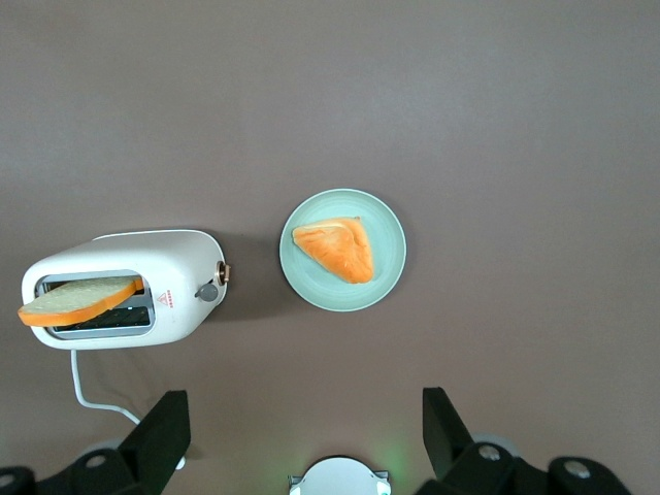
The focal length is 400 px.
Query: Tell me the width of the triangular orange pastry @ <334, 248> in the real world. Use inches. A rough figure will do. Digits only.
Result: 4
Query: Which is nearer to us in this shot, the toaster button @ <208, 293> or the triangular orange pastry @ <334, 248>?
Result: toaster button
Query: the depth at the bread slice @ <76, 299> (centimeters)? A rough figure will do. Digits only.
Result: 47
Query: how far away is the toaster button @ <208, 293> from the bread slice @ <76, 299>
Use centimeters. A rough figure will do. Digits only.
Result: 15
